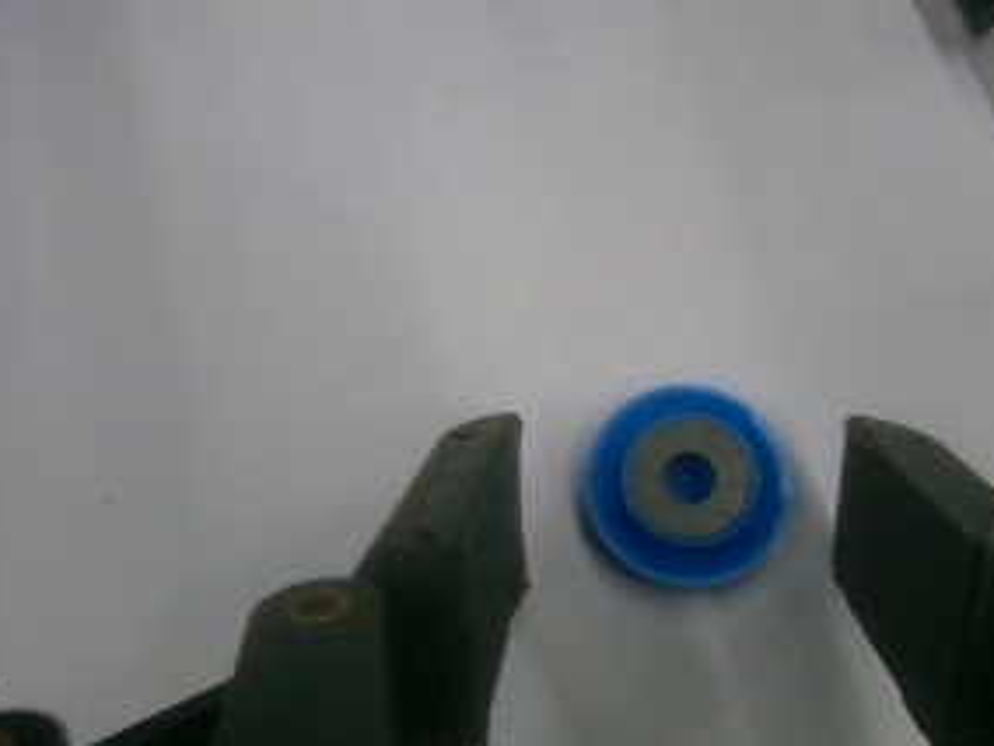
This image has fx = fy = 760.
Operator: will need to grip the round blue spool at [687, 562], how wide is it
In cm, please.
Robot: About 3.0 centimetres.
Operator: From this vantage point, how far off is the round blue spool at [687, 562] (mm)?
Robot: About 109 millimetres.
